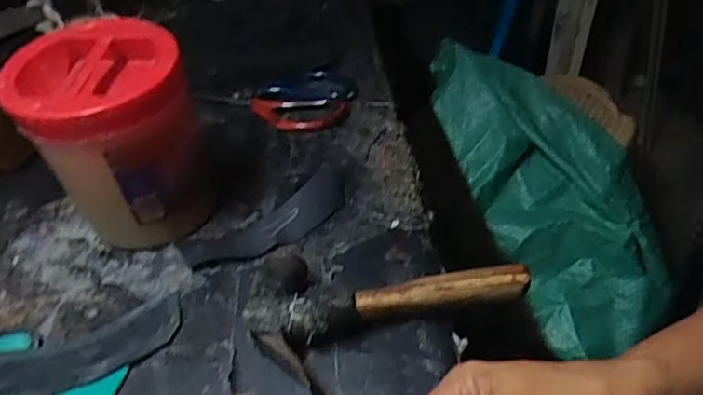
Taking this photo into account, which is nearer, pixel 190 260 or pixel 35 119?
pixel 35 119

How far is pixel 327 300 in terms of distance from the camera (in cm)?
37.8

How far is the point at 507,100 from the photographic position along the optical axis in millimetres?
989

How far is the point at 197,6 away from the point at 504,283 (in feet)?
2.060

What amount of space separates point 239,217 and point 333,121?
0.151 m

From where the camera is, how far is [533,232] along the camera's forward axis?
96.3 cm

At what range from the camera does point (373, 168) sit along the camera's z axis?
53.4 cm

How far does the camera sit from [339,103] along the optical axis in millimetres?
612

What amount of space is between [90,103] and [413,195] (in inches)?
9.76

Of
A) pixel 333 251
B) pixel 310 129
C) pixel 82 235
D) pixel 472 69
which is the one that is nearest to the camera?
pixel 333 251

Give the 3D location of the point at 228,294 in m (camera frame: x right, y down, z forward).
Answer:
(-0.091, 0.074, 0.440)

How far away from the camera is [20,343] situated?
41.9 centimetres

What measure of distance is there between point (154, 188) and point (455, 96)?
0.673 metres

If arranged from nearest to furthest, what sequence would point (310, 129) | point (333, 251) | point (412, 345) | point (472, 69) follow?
point (412, 345), point (333, 251), point (310, 129), point (472, 69)

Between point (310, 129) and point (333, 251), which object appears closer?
point (333, 251)

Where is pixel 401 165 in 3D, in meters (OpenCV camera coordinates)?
(0.047, -0.028, 0.527)

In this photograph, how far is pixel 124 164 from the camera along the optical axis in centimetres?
43.5

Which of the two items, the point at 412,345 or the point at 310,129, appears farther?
the point at 310,129

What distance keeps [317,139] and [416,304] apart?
0.798ft

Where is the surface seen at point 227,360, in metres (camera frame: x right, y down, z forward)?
(-0.082, 0.110, 0.390)

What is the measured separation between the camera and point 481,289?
0.387 metres

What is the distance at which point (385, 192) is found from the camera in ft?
1.660

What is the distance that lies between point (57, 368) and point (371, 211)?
254 mm
